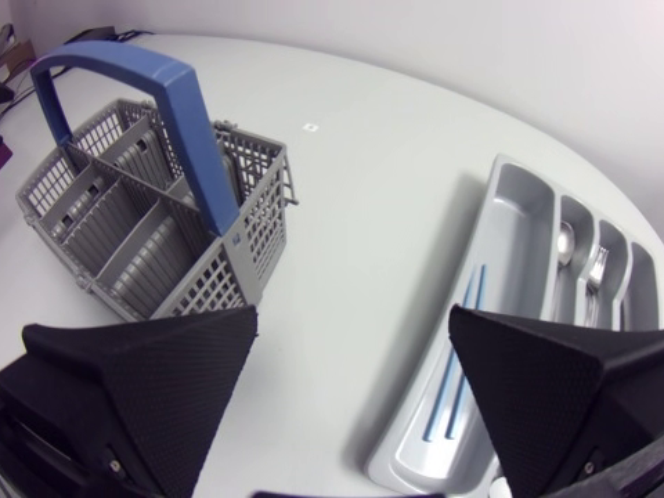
Q1. How far is the spot at x=353, y=144 from me, looking through this camera? A rough figure will do.
A1. 0.39 m.

Q2. Depth order question: does the spot at x=598, y=292 come after the spot at x=289, y=421 going away from the camera?
A2. Yes.

Q3. How far is the spot at x=519, y=288 to the spot at x=598, y=292? A rough figure will do.
A3. 0.13 m.

Q4. Find the distance between the spot at x=240, y=389 and the camera. A rough figure will do.
A4. 0.23 m.

Q5. How far is the spot at x=519, y=288 from where the picture was taken? A rough figure will do.
A5. 0.28 m.

Q6. What is the distance between the camera and the spot at x=121, y=213? A rough figure will do.
A6. 0.21 m.

Q7. Depth to the spot at x=421, y=476, please. A rough figure will do.
A7. 0.19 m.

